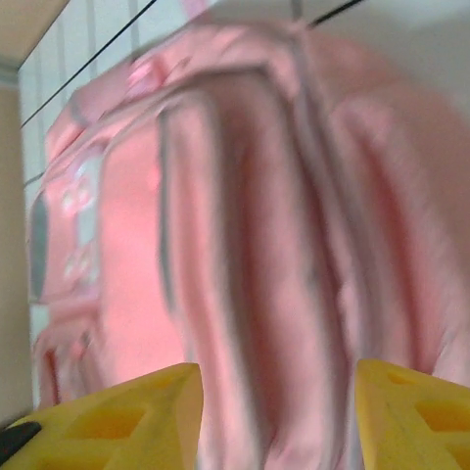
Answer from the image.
Input: Relative to the bag at [264, 211], tell me if the grey reflective strip at [38, 244] is right or left in the image.
Output: left
Input: Would advancing the gripper 0.6 m along its pointing direction carry the fingertips beyond the point level with the grey reflective strip at [38, 244]? Yes or no?
Output: yes
Input: Quick one: is the grey reflective strip at [38, 244] closer to the lens than the bag at [264, 211], or farther?
Output: farther
